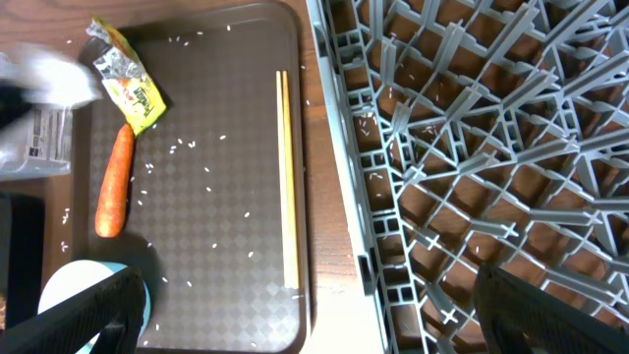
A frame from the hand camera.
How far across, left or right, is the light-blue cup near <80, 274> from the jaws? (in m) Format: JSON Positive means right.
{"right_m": -0.253}
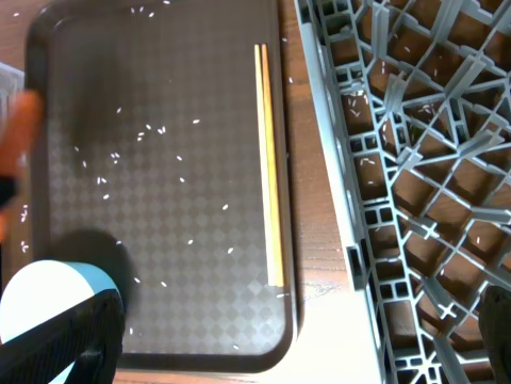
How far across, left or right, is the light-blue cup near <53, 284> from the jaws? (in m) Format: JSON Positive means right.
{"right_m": -0.247}
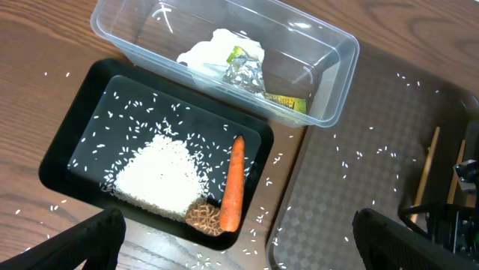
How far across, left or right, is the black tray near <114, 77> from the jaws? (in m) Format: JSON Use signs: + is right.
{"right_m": -0.191}
